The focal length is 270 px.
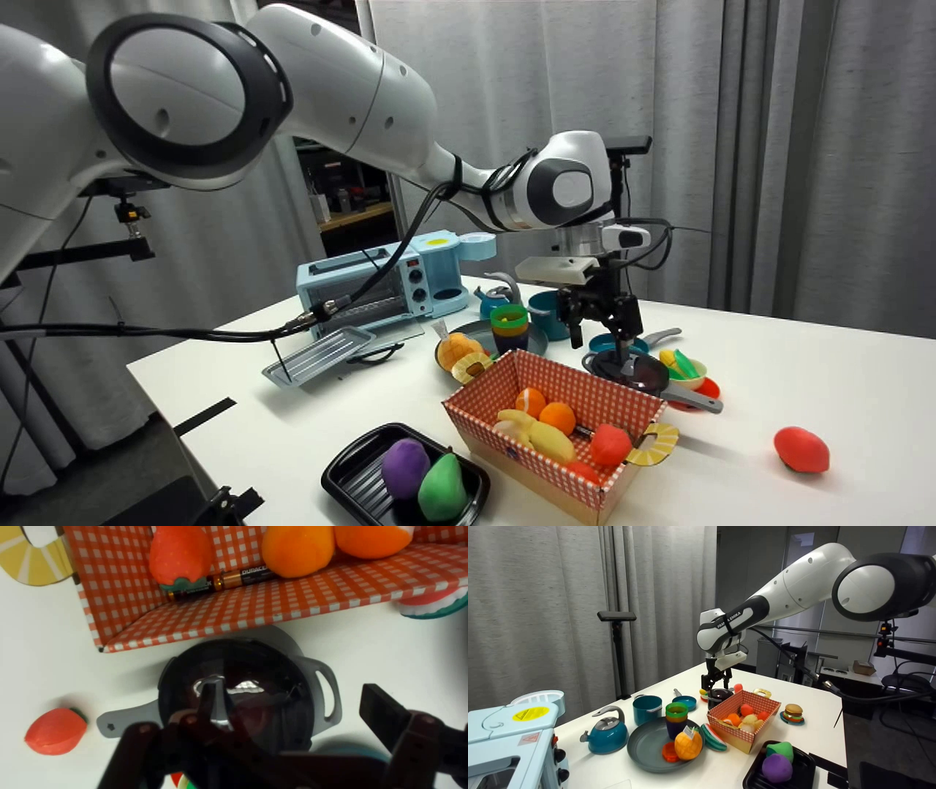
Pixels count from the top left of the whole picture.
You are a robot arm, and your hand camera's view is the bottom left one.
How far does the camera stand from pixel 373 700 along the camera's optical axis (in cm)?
14.3

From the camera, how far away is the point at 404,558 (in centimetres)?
18.0

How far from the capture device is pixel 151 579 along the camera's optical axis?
0.23 meters

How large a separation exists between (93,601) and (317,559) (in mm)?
158

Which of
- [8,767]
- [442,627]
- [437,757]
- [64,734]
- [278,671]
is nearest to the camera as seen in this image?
[437,757]

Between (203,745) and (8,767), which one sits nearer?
(203,745)

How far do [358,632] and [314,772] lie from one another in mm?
193

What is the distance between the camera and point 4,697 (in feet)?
1.09

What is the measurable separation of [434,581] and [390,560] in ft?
0.18

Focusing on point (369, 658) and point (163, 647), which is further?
point (163, 647)

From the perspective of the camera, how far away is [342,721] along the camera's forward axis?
26.9 centimetres

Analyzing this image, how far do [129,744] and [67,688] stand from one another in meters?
0.26

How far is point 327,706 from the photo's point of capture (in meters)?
0.27

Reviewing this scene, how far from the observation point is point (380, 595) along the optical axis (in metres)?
0.14

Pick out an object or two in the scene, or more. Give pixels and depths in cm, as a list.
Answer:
- lid [263,672]: 17.0 cm
- box [238,611]: 17.6 cm
- strawberry [181,555]: 19.4 cm

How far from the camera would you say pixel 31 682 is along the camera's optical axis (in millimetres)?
316

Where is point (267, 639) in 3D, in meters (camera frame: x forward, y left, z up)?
(0.246, -0.030, 0.018)

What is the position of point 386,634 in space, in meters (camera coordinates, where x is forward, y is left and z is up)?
(0.244, -0.138, 0.022)
